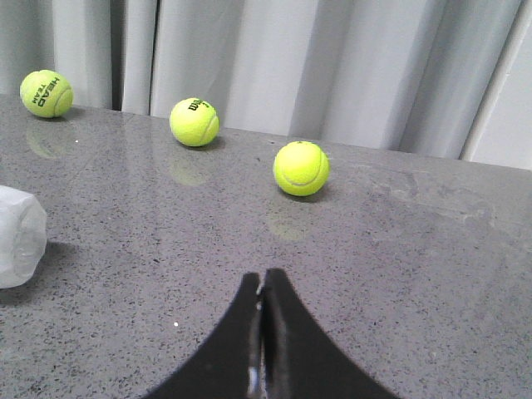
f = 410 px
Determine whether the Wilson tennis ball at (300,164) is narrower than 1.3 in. No
